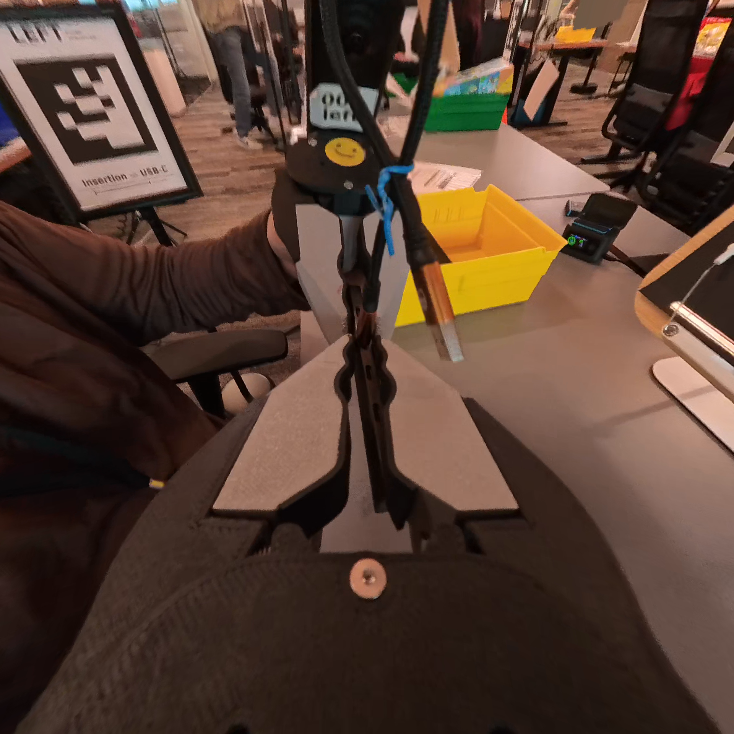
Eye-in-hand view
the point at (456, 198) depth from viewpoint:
0.538 m
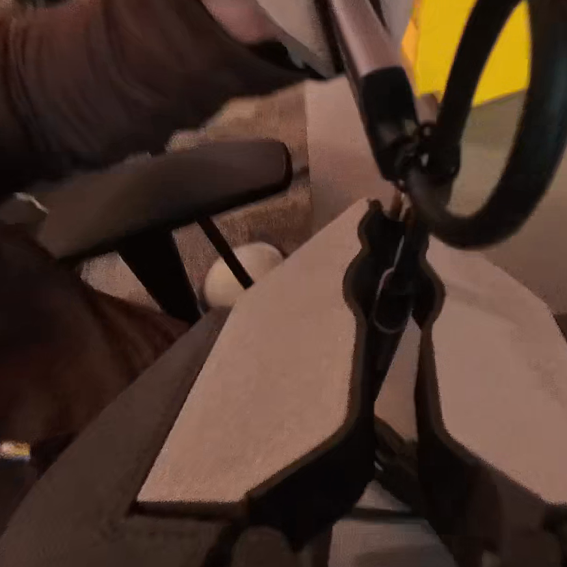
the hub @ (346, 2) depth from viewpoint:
0.103 m
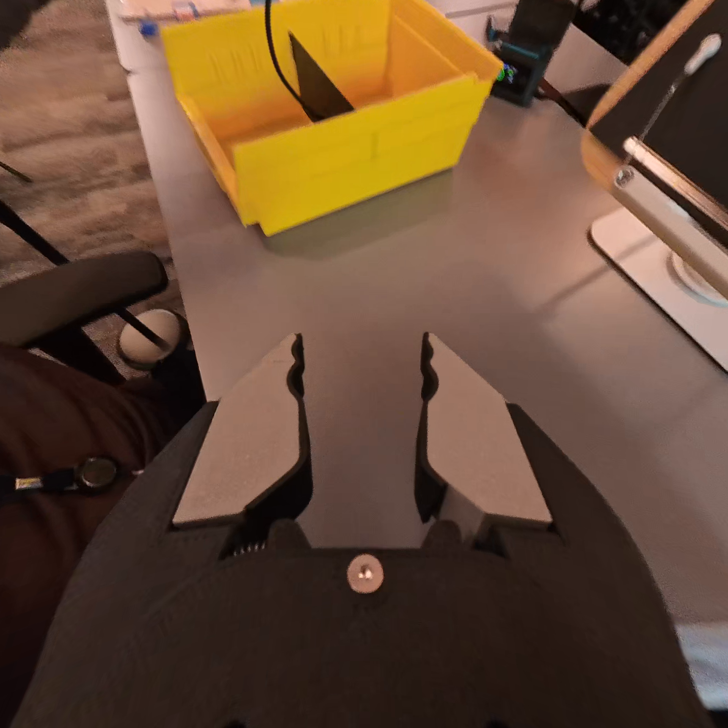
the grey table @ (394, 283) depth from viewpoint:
0.324 m
